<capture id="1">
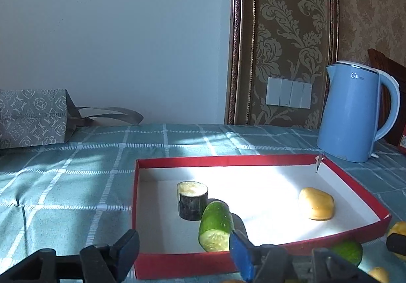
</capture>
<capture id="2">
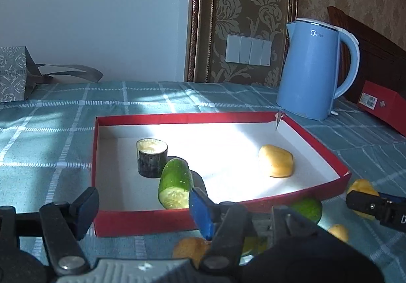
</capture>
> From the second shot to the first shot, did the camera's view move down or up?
up
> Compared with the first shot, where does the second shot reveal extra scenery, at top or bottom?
bottom
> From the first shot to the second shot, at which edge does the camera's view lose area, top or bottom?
top
